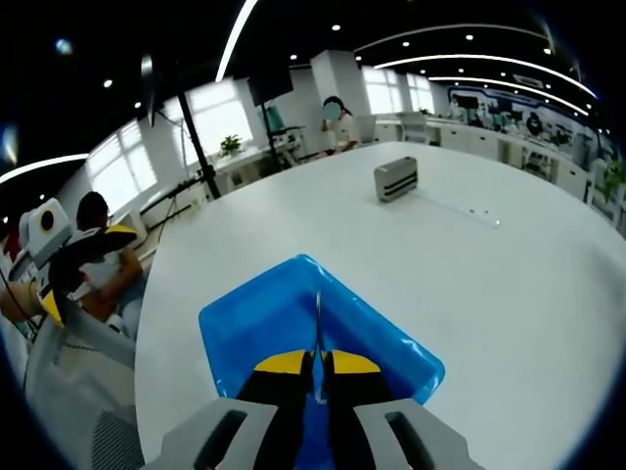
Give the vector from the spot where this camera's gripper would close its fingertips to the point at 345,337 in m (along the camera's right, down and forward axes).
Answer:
(0.023, 0.015, 0.046)

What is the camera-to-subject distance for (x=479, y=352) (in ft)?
0.401

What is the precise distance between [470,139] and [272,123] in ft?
6.754

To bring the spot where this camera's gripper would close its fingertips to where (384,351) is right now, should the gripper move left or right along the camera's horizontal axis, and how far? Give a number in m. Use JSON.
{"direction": "right", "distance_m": 0.046}

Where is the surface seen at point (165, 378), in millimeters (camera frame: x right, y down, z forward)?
(-173, 148, 157)

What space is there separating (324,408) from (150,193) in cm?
462.7

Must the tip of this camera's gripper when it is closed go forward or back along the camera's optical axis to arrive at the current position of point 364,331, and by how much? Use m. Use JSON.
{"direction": "forward", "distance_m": 0.023}

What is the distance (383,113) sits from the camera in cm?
407.0

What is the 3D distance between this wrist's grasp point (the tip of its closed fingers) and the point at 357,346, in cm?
5.1

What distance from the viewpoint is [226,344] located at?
0.547ft

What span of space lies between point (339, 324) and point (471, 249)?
20.7cm

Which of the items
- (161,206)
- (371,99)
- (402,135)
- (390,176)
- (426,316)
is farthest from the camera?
(371,99)

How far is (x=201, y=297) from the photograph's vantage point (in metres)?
0.265

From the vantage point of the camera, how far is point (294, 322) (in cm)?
20.0

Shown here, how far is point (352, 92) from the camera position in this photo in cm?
317.4

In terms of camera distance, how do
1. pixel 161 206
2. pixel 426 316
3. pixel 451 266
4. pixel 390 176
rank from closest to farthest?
pixel 426 316
pixel 451 266
pixel 390 176
pixel 161 206

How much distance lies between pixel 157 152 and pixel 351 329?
4.554 m

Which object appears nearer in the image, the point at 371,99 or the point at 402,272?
the point at 402,272

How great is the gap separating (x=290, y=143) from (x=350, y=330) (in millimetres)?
2244

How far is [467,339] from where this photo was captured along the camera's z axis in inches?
5.43

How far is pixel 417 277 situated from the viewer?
0.215 meters

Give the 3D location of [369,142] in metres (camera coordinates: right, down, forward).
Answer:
(0.721, -1.454, 2.454)

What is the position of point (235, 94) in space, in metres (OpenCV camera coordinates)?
(-1.619, -3.137, 3.054)

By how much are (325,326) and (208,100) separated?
14.963ft

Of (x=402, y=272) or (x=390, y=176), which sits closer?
(x=402, y=272)

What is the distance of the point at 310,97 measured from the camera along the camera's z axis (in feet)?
11.757

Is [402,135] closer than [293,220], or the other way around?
[293,220]
